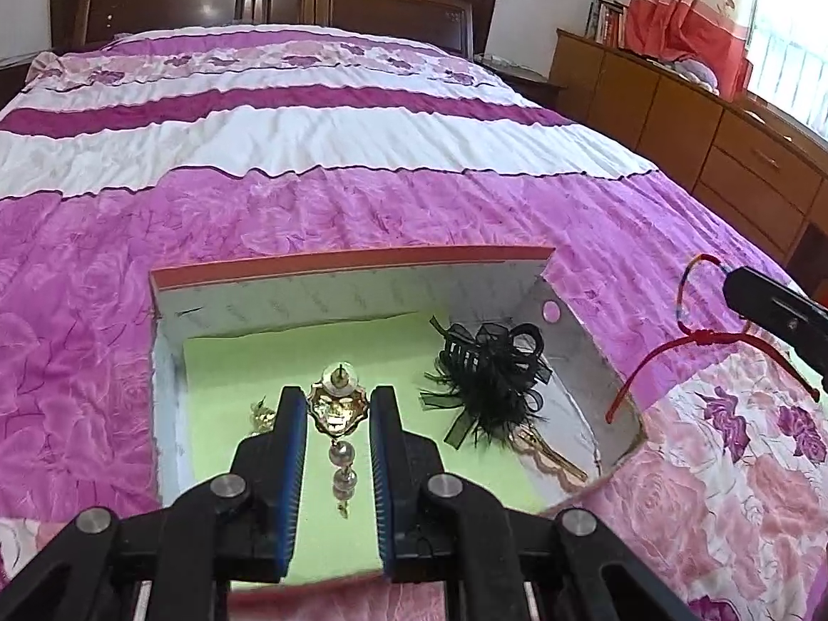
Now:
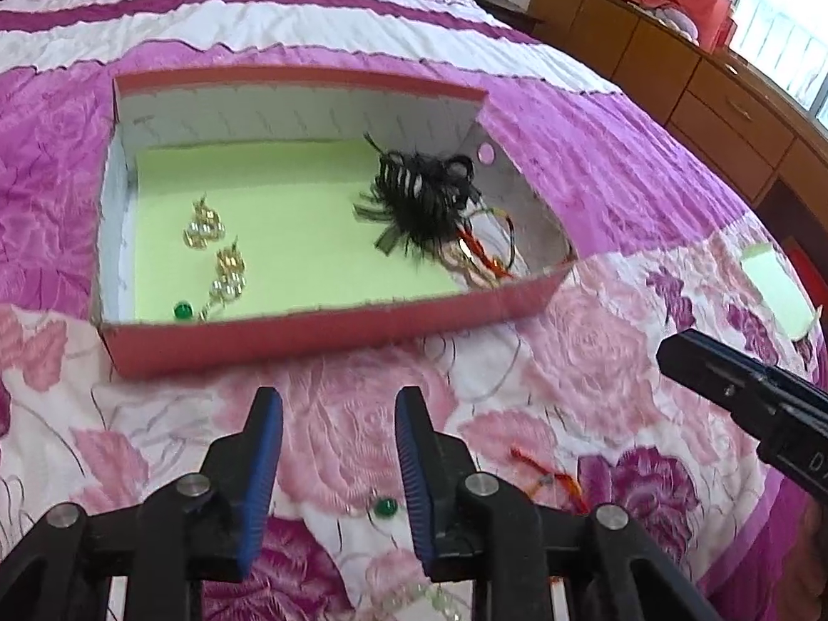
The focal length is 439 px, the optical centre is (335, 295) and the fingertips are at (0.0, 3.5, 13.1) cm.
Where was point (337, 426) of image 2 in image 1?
out of view
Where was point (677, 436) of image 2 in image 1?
[728, 579]
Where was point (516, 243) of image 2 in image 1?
[583, 410]
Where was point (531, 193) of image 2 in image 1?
[599, 357]
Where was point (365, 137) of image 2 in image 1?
[430, 319]
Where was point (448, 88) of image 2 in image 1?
[514, 251]
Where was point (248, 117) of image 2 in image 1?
[303, 301]
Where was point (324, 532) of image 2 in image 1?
out of view
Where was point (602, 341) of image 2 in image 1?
[663, 499]
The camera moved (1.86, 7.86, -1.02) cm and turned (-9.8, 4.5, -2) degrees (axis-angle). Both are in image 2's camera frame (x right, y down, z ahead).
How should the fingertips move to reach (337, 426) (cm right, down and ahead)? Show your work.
Match in image 1: out of view, so can't triangulate
Depth: about 20.2 cm
Right of the camera: about 0.1 cm
Down from the camera: about 6.2 cm
Offset = (right, down, depth) - fingertips = (0.1, 6.2, 20.2) - (0.0, 3.5, 13.1) = (0.1, 2.7, 7.1) cm
Between the fingers? no
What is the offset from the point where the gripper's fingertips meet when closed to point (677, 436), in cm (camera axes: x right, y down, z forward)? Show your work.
Match in image 1: (728, 579)
Lens distortion: too large to triangulate
Depth: about 21.9 cm
Right of the camera: about 23.3 cm
Down from the camera: about 9.6 cm
Offset = (right, down, depth) - fingertips = (23.3, 9.6, 21.9) - (0.0, 3.5, 13.1) = (23.3, 6.1, 8.8) cm
Between the fingers? no
